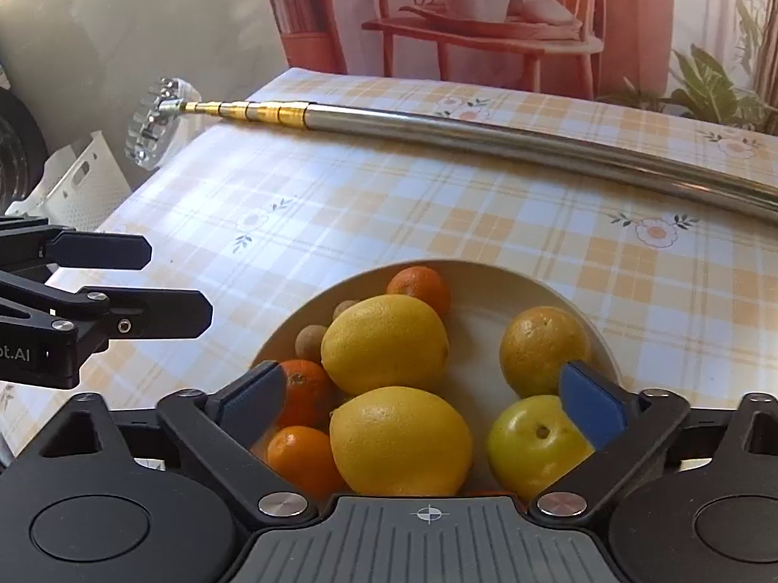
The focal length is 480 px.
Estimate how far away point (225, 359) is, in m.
0.29
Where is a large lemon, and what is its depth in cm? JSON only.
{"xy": [386, 343], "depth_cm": 21.5}
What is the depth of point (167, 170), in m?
0.49
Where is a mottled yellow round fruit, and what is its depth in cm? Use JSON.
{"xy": [541, 348], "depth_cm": 21.1}
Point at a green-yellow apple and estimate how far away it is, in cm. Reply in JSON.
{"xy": [532, 446], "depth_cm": 17.9}
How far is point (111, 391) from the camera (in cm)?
27.6
